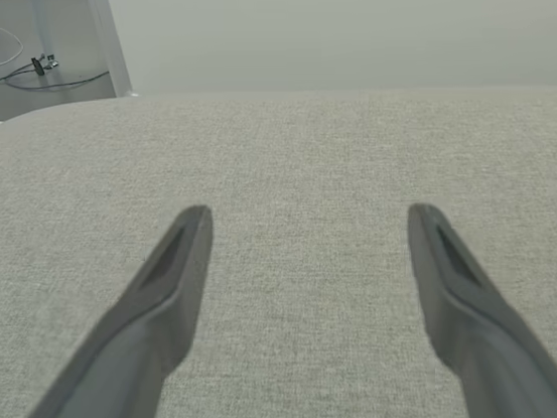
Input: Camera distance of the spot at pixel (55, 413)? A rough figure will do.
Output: 0.06 m
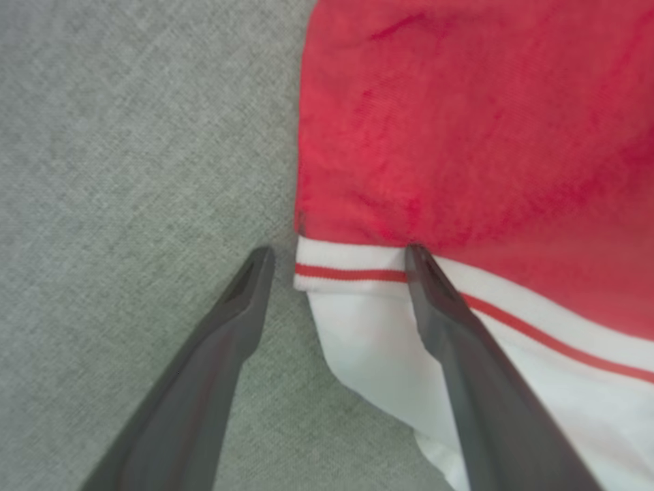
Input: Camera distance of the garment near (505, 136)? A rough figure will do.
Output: 0.09 m
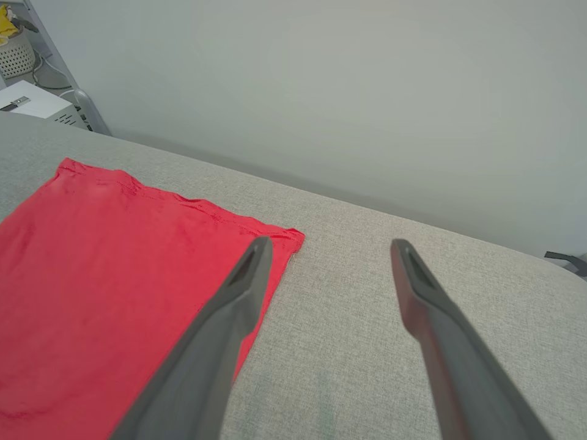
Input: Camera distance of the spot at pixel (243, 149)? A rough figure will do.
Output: 0.67 m
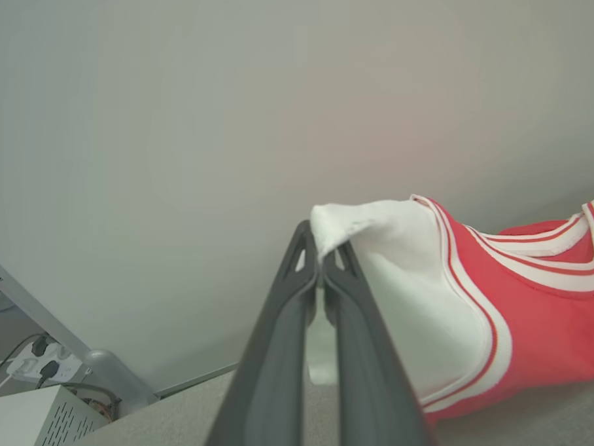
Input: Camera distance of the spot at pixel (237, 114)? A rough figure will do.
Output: 0.36 m
